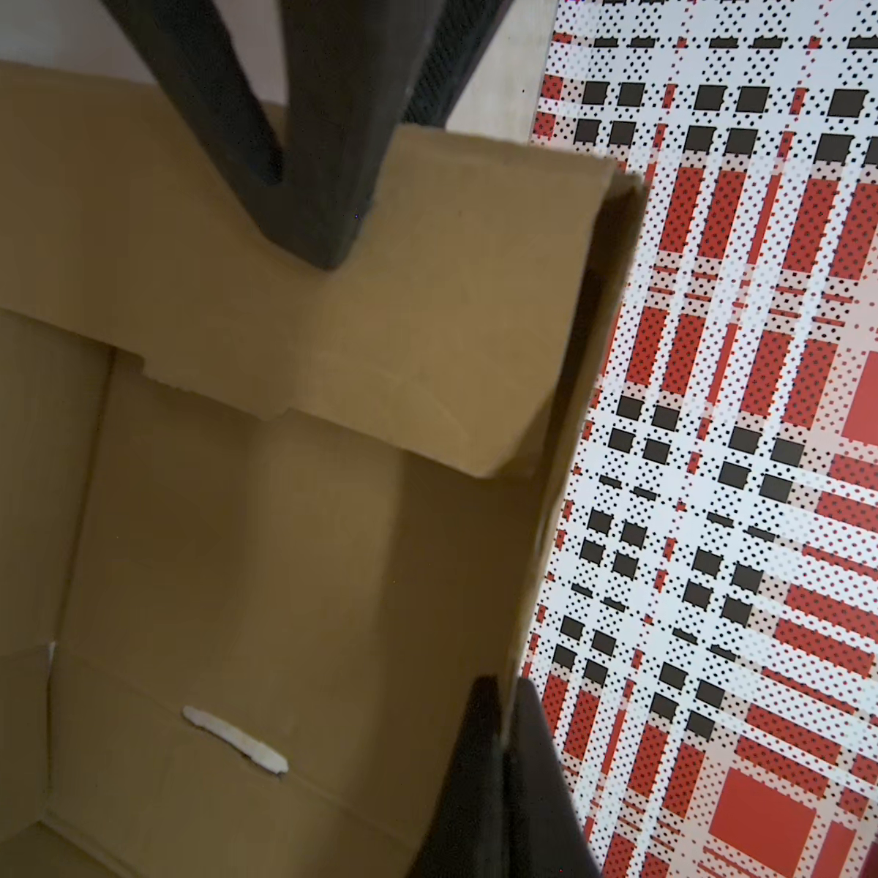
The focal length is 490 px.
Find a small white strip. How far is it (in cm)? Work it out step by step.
Position in the image: (200, 718)
Opposite edges: (184, 706), (287, 770)
Size in pixels = √((287 − 184)² + (770 − 706)²) = 121 px
True size ≈ 3.7 cm
Distance = focal length × true size ÷ size in pixels = 490 × 3.7 ÷ 121 = 15.0 cm
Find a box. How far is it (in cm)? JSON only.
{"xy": [234, 519], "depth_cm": 13.9}
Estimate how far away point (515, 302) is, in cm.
8.0
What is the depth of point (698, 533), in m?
0.453
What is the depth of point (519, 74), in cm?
37.4
